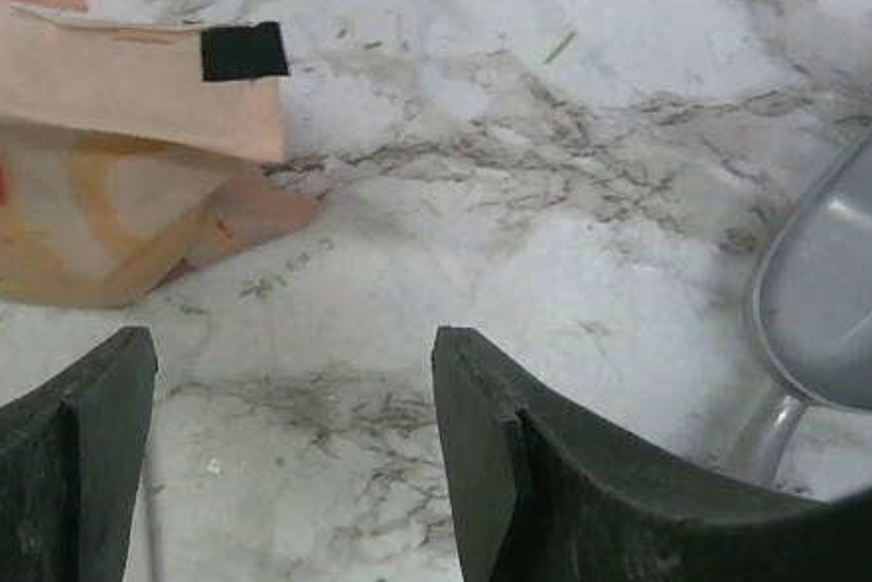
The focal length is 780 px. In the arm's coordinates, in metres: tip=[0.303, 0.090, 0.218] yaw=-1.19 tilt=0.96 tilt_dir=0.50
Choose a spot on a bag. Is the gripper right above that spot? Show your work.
Bag: at (34, 156)
Spot straight below the gripper: (378, 315)
Gap right in the image ≈ -0.088 m
Gap up in the image ≈ 0.048 m
Image right, in the arm's axes = (cos(yaw), sin(yaw)) = (cos(-1.19), sin(-1.19)) = (0.372, -0.928)
Image up, in the arm's axes = (-sin(yaw), cos(yaw)) = (0.928, 0.372)
Move = gap right * image right + gap up * image up = -0.088 * (0.372, -0.928) + 0.048 * (0.928, 0.372) = (0.012, 0.100) m
Target = tip + move = (0.303, 0.090) + (0.012, 0.100) = (0.315, 0.190) m
Distance to move = sqrt(0.012^2 + 0.100^2) = 0.101 m
Lined up (within 0.02 m)? 0.101 >= 0.02, so no
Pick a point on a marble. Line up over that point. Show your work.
Marble: at (590, 4)
Spot straight below the gripper: (378, 315)
Gap right in the image ≈ 0.095 m
Gap up in the image ≈ 0.136 m
Image right, in the arm's axes = (cos(yaw), sin(yaw)) = (cos(-1.19), sin(-1.19)) = (0.372, -0.928)
Image up, in the arm's axes = (-sin(yaw), cos(yaw)) = (0.928, 0.372)
Move = gap right * image right + gap up * image up = 0.095 * (0.372, -0.928) + 0.136 * (0.928, 0.372) = (0.162, -0.038) m
Target = tip + move = (0.303, 0.090) + (0.162, -0.038) = (0.465, 0.052) m
Distance to move = sqrt(0.162^2 + (-0.038)^2) = 0.166 m
Lined up before the move (within 0.02 m)? 0.166 >= 0.02, so no
